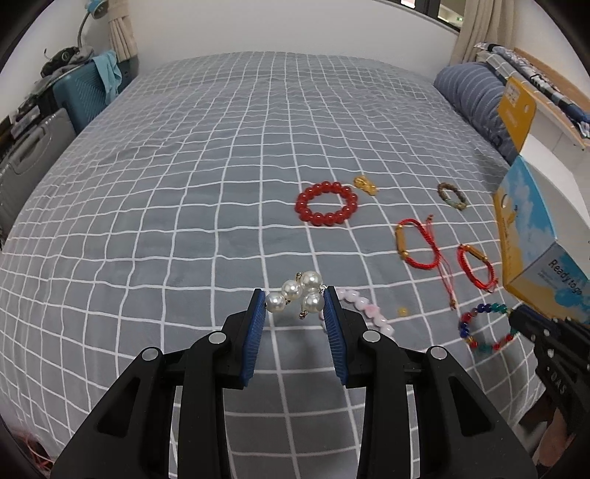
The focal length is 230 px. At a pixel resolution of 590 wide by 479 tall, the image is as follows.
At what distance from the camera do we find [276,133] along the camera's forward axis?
37.3 centimetres

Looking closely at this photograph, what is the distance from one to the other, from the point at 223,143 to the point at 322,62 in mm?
733

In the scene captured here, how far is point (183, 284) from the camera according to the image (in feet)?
0.626

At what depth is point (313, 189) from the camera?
0.272m

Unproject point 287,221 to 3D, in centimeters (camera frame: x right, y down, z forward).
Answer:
(-0.6, -2.2, 24.2)

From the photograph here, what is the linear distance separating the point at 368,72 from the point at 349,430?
1.060 meters

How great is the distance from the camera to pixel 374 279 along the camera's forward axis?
0.208 meters

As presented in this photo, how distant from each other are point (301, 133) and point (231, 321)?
1.217 feet

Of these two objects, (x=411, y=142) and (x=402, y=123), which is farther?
(x=402, y=123)

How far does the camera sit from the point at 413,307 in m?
0.193

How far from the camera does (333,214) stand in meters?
0.246

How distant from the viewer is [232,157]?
0.318m

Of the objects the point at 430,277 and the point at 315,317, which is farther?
the point at 430,277

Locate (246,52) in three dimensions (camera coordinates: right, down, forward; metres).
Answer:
(-0.208, -0.843, 0.726)

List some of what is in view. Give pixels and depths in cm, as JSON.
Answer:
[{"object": "gold charm", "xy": [365, 184], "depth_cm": 29.2}]

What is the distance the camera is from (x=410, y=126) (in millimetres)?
487

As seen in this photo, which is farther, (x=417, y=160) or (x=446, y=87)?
(x=446, y=87)

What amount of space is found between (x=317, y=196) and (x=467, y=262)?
21.0cm
